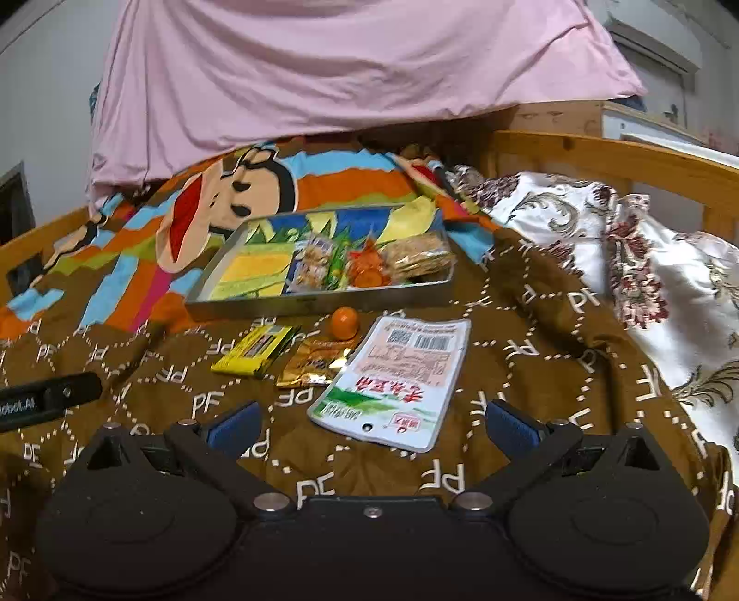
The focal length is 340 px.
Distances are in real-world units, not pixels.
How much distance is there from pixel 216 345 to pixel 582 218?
0.49 m

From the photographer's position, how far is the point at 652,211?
0.32 m

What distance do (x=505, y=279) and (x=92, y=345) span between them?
501 mm

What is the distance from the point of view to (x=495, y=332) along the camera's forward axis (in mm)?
312

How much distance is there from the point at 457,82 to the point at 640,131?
41.6 centimetres

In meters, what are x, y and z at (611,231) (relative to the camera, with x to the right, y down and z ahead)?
(0.242, -0.089, 0.282)

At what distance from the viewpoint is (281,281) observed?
481mm

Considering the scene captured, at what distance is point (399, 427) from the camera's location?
231 mm

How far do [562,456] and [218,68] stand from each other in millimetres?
1082

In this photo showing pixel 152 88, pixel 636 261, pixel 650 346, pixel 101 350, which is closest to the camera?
pixel 650 346

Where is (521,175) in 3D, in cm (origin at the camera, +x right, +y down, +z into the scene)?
(25.1, -24.3, 51.1)

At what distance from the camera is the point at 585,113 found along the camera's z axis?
42.9cm

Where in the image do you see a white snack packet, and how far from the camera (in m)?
[394,380], 0.271 m

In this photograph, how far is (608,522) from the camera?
0.04m

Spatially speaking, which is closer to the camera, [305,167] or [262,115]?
[305,167]

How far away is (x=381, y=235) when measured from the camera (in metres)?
0.55

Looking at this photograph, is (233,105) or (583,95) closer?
(583,95)

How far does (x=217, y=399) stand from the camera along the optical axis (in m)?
0.28
